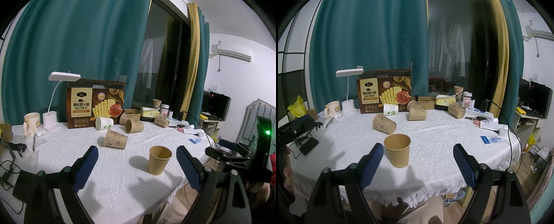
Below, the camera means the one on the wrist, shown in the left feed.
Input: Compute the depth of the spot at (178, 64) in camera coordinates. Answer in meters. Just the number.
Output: 1.193
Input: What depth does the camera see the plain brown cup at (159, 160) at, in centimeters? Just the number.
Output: 27.3
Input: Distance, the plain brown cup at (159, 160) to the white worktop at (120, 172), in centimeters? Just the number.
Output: 12.6
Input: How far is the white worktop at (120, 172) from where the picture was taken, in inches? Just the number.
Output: 11.6
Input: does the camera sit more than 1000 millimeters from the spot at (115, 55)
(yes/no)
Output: no
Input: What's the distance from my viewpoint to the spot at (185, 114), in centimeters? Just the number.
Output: 120.9
